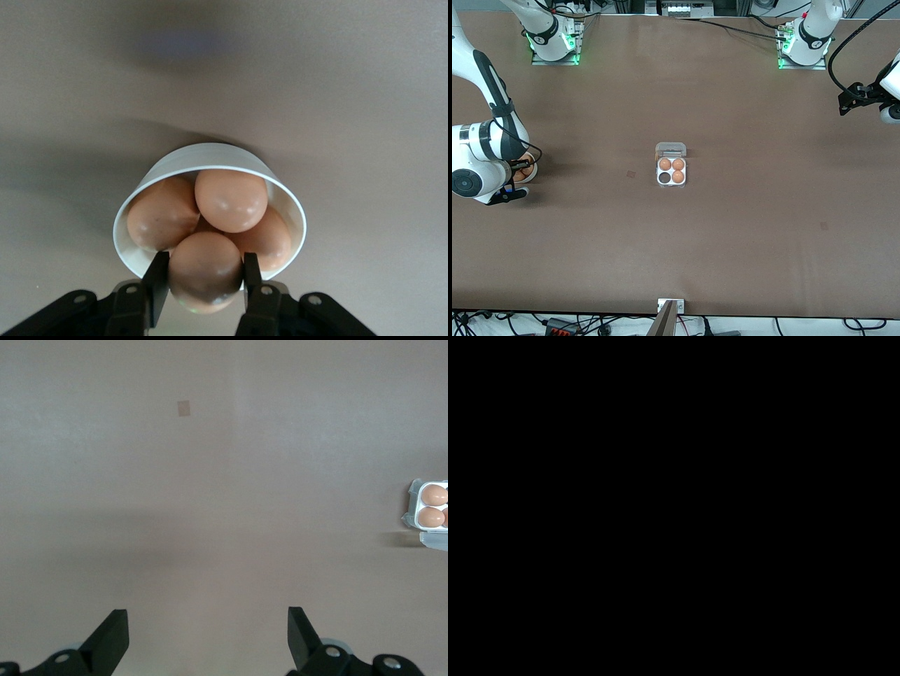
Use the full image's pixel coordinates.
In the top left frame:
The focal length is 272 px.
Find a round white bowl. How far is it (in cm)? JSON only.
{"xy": [210, 157], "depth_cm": 15.0}
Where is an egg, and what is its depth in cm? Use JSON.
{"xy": [204, 272], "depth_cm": 13.1}
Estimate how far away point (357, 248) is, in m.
0.266
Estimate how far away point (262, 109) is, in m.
0.172
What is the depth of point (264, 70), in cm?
15.8
